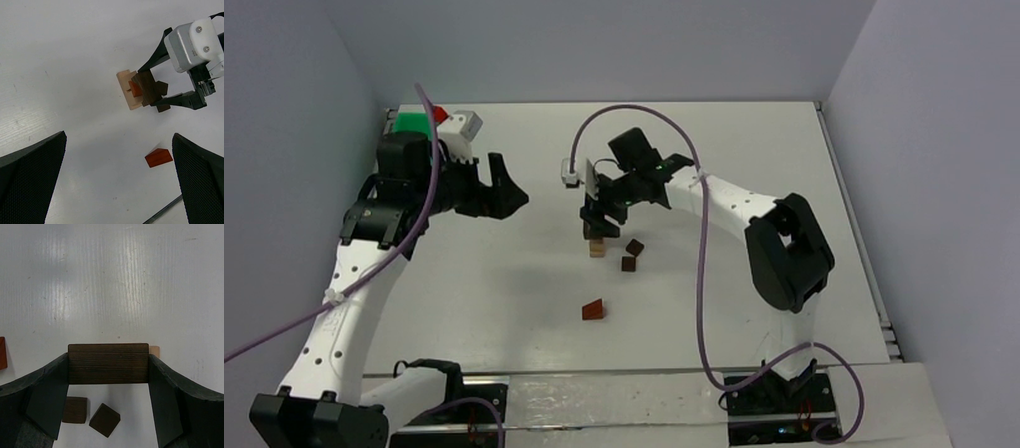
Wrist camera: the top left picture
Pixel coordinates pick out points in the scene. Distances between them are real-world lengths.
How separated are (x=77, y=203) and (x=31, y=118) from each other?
193mm

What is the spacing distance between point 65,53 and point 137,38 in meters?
0.18

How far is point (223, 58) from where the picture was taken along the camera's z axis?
157 mm

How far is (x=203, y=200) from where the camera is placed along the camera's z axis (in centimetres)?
8.4

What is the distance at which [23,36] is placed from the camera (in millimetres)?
382

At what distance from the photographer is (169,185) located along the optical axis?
433 mm

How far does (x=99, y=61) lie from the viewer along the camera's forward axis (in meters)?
0.42

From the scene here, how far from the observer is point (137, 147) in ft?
1.38

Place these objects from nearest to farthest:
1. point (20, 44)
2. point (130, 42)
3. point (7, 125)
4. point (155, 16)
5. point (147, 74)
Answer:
point (147, 74)
point (7, 125)
point (20, 44)
point (130, 42)
point (155, 16)

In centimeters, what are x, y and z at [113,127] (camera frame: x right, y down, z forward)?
(0.4, 3.5, 41.2)

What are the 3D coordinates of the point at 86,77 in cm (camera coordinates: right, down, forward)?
(-5.4, -7.6, 40.9)

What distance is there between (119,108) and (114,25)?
0.663 feet

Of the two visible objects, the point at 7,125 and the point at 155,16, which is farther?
the point at 155,16

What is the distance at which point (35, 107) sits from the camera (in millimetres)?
372

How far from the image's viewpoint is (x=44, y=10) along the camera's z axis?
400mm

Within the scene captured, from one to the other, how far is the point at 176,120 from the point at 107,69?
0.21m

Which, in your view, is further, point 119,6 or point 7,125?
point 119,6

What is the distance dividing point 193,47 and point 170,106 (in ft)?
1.00

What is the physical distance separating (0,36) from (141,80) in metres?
0.29

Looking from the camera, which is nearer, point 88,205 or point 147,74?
point 147,74

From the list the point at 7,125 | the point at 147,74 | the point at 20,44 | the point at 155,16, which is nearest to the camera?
the point at 147,74

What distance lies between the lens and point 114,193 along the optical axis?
1.295 ft

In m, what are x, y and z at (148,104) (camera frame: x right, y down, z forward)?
(0.067, -0.014, 0.330)
